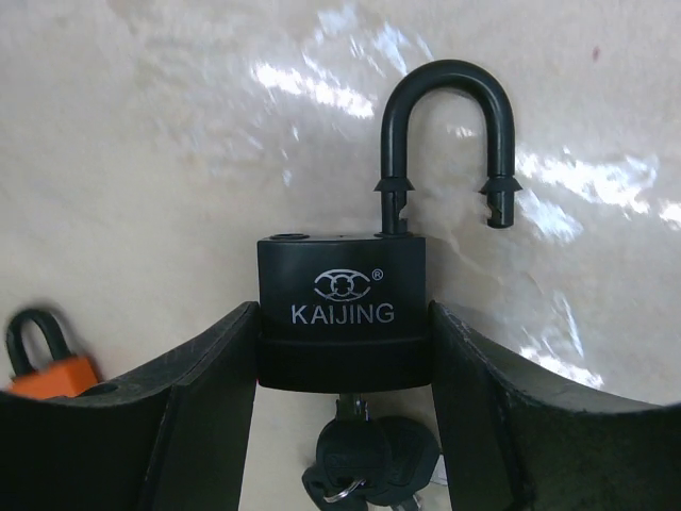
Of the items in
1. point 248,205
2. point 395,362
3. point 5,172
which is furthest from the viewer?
point 5,172

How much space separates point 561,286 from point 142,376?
0.416ft

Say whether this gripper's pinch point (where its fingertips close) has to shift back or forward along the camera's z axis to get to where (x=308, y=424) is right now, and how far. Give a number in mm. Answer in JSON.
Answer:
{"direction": "forward", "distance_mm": 25}

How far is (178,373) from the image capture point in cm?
8.3

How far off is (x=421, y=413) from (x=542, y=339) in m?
0.053

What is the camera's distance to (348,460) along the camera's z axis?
14.7cm

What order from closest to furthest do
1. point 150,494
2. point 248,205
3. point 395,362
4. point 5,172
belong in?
point 150,494
point 395,362
point 248,205
point 5,172

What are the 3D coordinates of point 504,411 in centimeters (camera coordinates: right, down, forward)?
(2.6, 2.5, 7.0)

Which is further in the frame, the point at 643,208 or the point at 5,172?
the point at 5,172

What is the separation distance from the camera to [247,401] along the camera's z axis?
116 mm

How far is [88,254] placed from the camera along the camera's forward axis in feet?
0.600

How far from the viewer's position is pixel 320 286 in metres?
0.126

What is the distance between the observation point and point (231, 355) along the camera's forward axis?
10.2cm

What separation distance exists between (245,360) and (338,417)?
0.055 m

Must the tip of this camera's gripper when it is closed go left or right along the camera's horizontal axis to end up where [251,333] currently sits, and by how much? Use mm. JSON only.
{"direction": "left", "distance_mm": 27}

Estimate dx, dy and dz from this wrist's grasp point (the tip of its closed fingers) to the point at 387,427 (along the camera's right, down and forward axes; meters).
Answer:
(0.016, 0.044, 0.007)

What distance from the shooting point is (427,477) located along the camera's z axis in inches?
6.05

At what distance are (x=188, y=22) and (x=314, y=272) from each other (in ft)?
0.346

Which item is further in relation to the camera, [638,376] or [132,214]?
[132,214]

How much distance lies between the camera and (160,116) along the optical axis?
6.35 inches

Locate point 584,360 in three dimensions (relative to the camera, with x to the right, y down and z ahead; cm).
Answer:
(8.1, 3.4, 14.3)

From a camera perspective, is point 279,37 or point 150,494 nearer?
point 150,494

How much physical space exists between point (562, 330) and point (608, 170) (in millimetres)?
54

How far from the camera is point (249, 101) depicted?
15.2 cm

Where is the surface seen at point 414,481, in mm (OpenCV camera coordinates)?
(24, 80, 151)

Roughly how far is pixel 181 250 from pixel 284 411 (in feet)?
0.260

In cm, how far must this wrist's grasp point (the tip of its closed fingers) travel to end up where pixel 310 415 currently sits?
5.4
